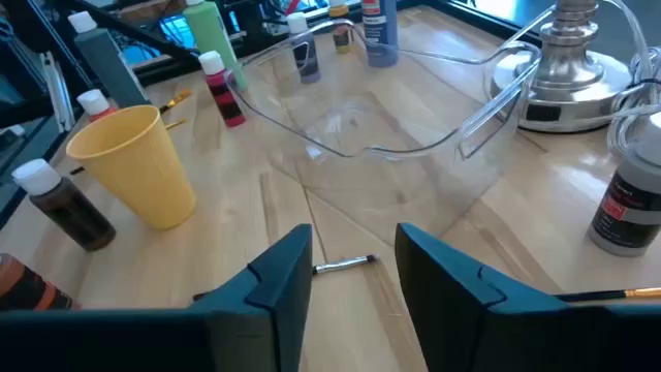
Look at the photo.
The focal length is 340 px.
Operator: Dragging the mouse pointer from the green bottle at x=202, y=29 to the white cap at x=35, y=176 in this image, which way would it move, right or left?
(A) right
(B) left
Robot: (B)
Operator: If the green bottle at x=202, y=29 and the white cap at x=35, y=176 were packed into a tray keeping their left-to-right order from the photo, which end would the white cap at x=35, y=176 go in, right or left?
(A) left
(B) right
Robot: (A)
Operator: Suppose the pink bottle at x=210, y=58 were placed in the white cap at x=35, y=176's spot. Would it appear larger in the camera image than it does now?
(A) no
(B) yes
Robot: (B)
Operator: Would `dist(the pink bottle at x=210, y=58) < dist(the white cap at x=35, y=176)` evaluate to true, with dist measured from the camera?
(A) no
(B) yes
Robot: (A)
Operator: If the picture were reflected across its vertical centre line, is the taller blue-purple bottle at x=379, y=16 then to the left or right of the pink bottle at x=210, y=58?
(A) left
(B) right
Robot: (A)
